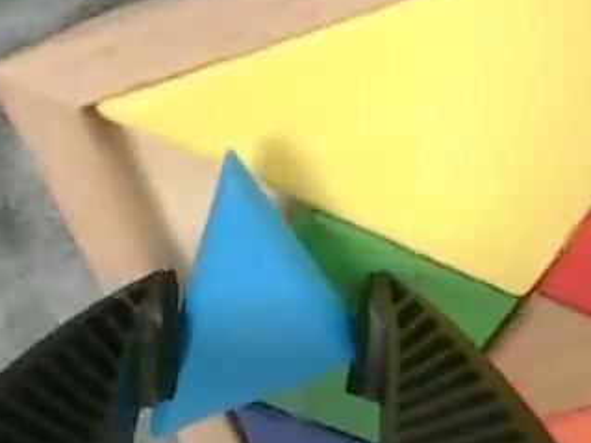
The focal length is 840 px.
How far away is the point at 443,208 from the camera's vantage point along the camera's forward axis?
134 mm

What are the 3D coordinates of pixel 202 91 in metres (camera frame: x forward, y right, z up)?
(0.120, -0.013, 0.019)

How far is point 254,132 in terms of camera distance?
0.124 meters

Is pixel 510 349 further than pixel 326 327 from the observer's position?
Yes

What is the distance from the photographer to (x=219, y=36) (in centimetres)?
11.6

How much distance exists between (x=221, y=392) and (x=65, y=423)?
0.099 feet

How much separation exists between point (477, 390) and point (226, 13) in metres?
0.059

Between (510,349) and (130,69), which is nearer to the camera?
(130,69)

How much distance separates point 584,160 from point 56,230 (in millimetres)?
84

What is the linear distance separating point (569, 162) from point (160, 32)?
66 millimetres

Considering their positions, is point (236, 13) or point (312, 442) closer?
point (236, 13)

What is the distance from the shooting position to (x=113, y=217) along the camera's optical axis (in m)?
0.133

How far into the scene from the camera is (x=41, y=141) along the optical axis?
0.123 m

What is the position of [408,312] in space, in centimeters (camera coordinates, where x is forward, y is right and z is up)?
(12.0, 1.6, -1.3)

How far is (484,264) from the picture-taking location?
140 mm

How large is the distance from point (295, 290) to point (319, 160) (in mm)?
22

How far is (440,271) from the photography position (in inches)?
5.53

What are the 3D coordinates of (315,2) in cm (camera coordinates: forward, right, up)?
(11.5, 0.3, 3.0)

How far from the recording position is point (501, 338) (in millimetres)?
150

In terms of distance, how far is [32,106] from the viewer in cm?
11.9
